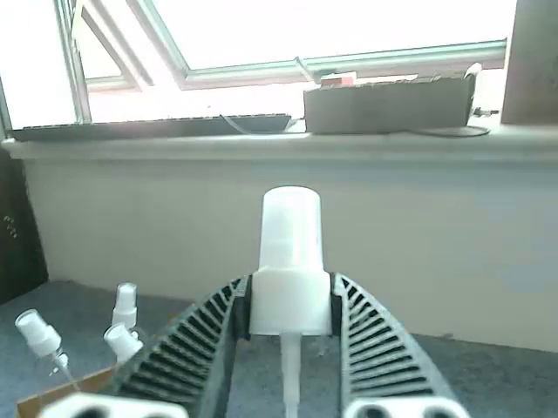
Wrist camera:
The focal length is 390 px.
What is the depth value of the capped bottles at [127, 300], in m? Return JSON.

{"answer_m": 0.395}

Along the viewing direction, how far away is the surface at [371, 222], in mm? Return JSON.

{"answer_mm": 502}

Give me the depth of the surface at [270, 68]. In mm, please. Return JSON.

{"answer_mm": 861}

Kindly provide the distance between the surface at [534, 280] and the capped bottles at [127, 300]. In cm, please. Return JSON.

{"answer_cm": 45.0}

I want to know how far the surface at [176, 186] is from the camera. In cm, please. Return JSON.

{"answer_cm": 59.1}

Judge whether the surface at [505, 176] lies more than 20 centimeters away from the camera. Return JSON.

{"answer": true}

